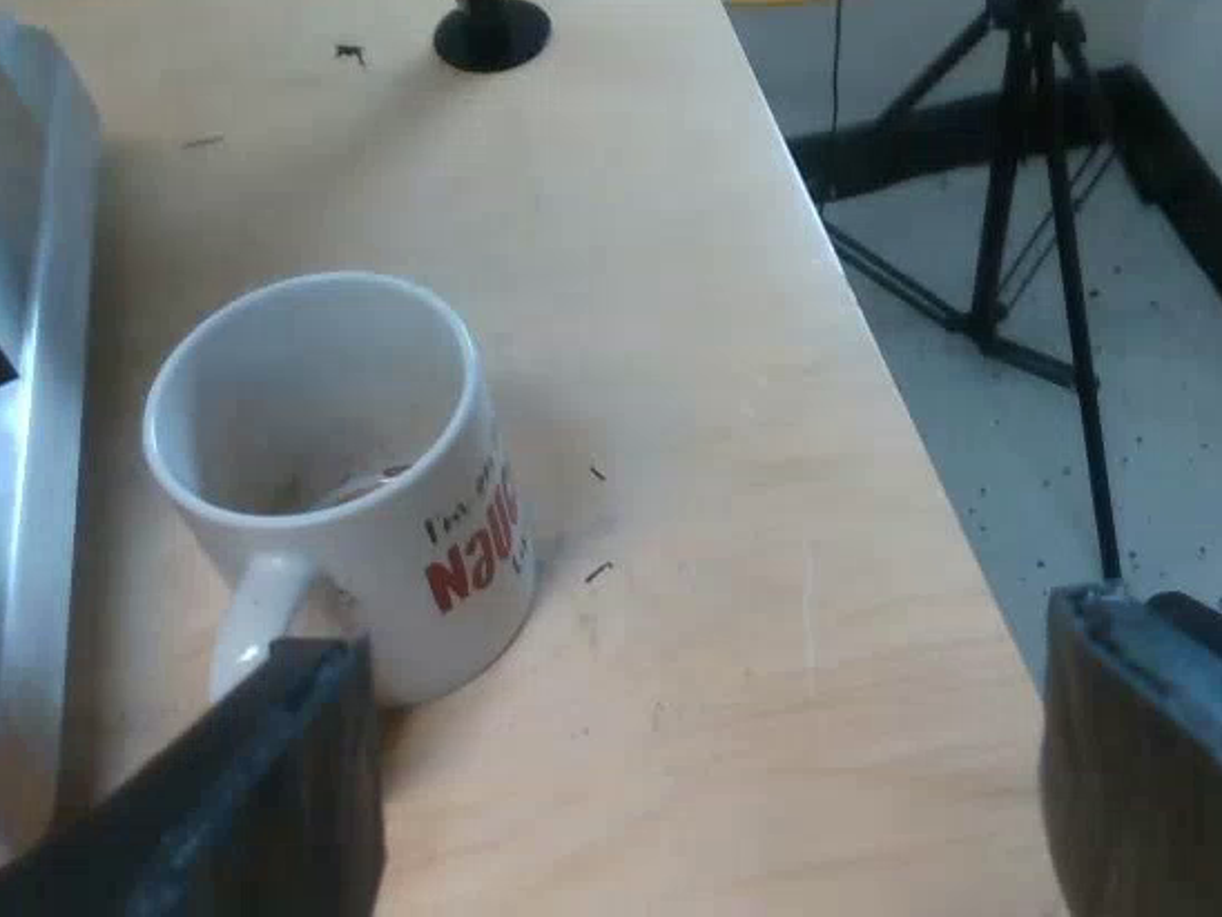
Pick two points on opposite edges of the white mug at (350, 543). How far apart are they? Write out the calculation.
Real size ≈ 11.7 cm
Edges: (280, 284), (394, 702)
Size in the image = √((394 − 280)² + (702 − 284)²) = 433 px
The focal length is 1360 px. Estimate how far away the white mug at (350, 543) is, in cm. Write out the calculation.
Distance = focal length × real size ÷ size in the image = 1360 × 11.7 ÷ 433 = 36.7 cm
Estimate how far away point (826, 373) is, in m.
0.447
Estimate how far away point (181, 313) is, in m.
0.486
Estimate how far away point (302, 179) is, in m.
0.527
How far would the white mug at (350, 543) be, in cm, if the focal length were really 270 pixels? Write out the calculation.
Distance = focal length × real size ÷ size in the image = 270 × 11.7 ÷ 433 = 7.3 cm
